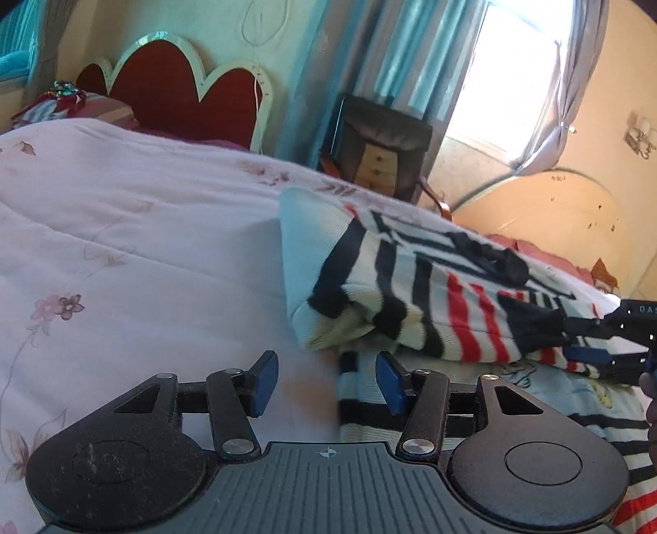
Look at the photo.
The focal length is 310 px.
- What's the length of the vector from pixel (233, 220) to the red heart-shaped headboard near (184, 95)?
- Approx. 1.53m
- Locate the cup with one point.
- I can't find the cup in this picture.
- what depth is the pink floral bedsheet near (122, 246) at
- Approx. 0.20m
